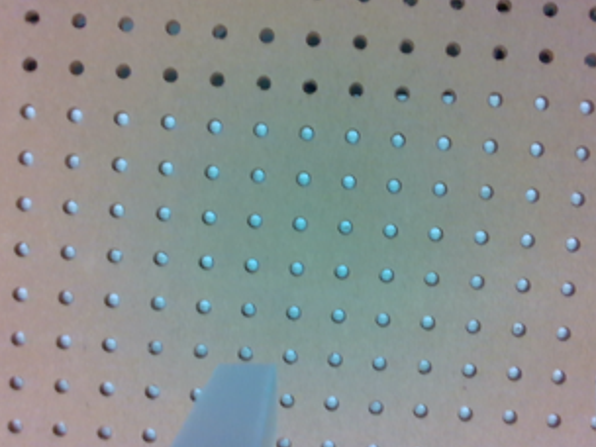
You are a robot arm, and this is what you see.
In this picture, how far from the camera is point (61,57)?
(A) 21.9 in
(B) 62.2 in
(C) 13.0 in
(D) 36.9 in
C
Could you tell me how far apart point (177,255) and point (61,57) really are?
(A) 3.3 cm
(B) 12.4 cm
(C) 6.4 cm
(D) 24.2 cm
B
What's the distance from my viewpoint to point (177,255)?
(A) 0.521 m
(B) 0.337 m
B
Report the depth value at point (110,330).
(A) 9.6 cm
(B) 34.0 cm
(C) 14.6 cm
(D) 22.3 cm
B
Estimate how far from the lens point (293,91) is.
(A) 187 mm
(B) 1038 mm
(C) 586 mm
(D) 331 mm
D
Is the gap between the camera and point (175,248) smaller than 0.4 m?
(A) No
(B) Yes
B
